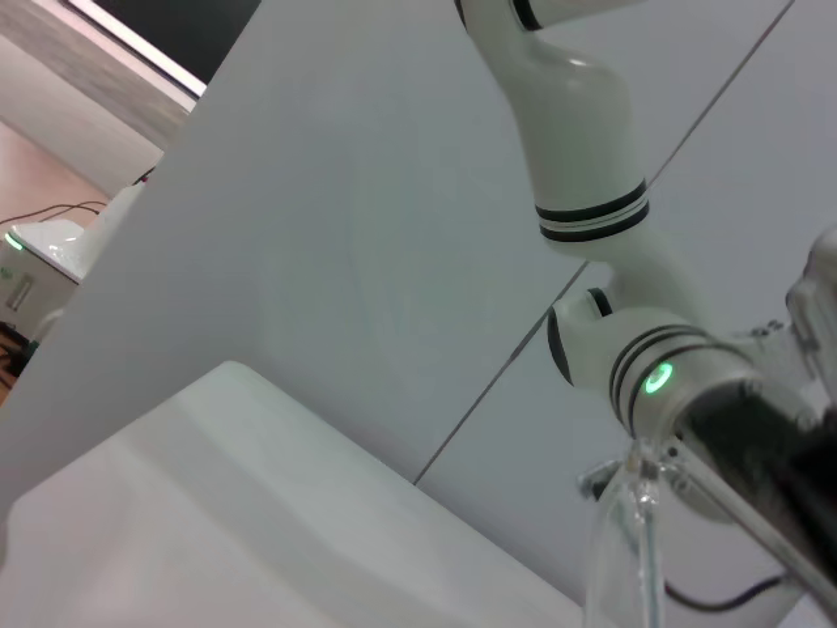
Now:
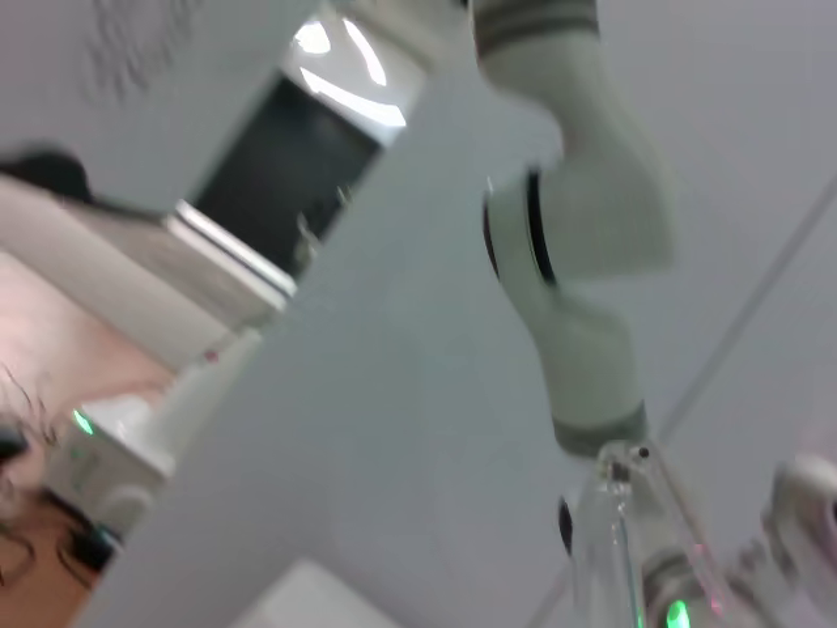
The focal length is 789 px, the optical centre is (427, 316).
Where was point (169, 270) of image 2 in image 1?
[107, 92]
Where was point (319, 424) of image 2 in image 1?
[238, 231]
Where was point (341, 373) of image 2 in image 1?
[262, 177]
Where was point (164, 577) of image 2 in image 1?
[79, 382]
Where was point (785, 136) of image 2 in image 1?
out of view
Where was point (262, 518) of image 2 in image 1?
[180, 326]
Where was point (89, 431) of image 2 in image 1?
[19, 248]
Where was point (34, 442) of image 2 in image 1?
out of view
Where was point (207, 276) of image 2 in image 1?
[148, 101]
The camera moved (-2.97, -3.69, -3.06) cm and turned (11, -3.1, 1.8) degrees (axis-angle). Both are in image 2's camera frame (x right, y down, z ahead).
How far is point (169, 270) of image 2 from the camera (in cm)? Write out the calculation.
Same point in image 1: (107, 92)
Lens distortion: small
Without the rotation = (107, 92) rotated by (-11, 3.1, -1.8) degrees = (161, 261)
Disparity in y = 261 - 270 = -9 px, too small to triangulate
Depth: about 485.3 cm
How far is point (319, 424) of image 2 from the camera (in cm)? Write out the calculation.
Same point in image 1: (238, 231)
Lens distortion: small
Without the rotation = (238, 231) rotated by (-11, 3.1, -1.8) degrees = (283, 388)
Disparity in x = 283 - 319 = -36 px
Pixels from centre = 283 - 427 = -144 px
Depth = (focal length * move right - pixels from centre * move ahead) / disparity = (789 * (-2.97) - (-144) * (-3.06)) / (-36) = (-2343.33 - 440.64) / (-36) = -2783.97 / (-36) = 77.3 cm
